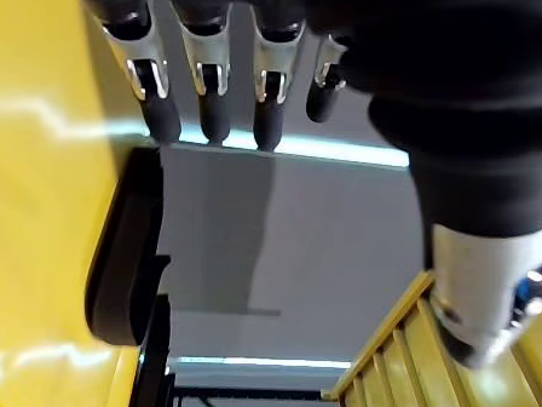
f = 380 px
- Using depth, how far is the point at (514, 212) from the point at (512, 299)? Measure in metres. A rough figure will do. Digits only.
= 0.03
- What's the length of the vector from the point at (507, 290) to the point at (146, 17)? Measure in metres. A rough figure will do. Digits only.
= 0.14
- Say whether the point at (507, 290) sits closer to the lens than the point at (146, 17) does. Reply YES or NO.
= YES.
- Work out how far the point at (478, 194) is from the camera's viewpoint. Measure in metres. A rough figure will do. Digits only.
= 0.07
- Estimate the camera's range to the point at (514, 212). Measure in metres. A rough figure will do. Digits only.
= 0.07
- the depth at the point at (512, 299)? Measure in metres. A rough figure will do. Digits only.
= 0.08
